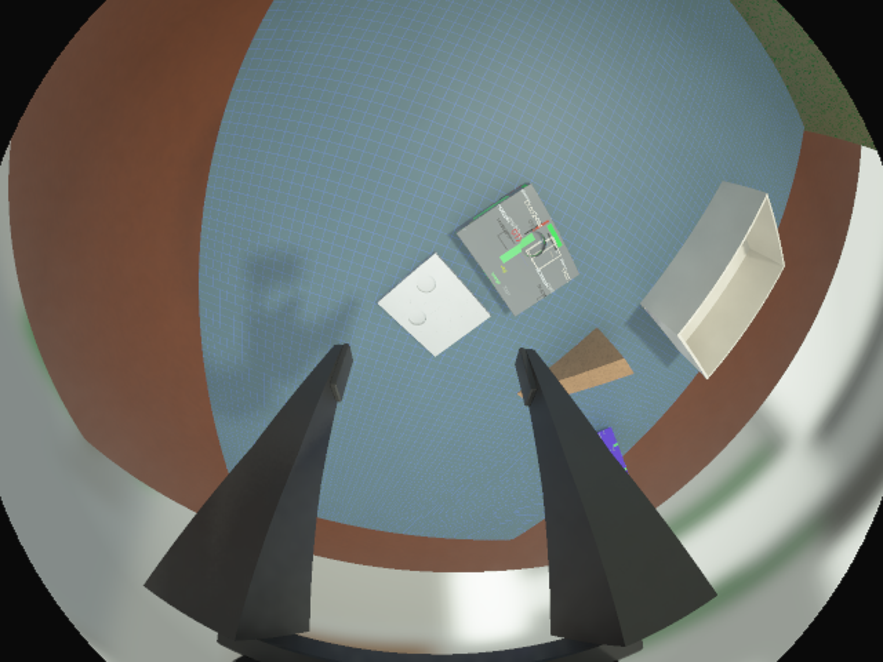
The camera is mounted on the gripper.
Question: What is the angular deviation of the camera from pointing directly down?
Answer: approximately 31°

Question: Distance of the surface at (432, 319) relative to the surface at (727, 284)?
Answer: approximately 0.57 m

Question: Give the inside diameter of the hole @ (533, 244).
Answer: approximately 0.03 m

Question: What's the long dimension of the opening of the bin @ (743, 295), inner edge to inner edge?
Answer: approximately 0.26 m

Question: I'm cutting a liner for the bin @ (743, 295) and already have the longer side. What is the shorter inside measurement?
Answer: approximately 0.17 m

